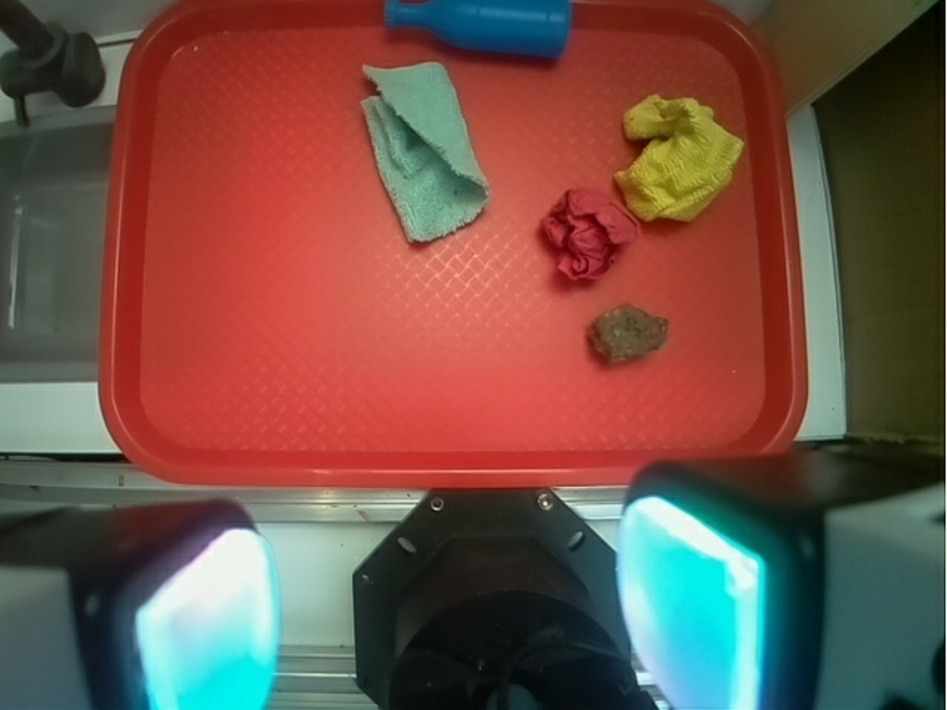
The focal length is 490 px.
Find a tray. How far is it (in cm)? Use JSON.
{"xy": [298, 369], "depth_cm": 28.5}
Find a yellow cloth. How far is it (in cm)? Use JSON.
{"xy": [681, 157], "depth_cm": 25.7}
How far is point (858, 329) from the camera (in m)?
0.29
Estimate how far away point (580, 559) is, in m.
0.26
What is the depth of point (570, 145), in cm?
29.9
